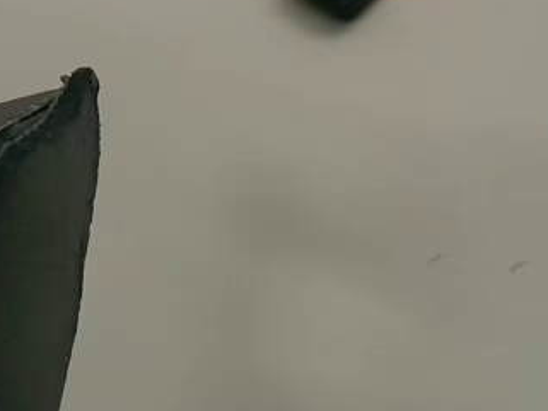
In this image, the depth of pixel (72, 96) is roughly 8.8 centimetres.
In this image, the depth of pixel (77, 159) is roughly 8.8 centimetres.
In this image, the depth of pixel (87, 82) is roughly 9.5 centimetres.
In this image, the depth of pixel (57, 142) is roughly 7.9 centimetres.
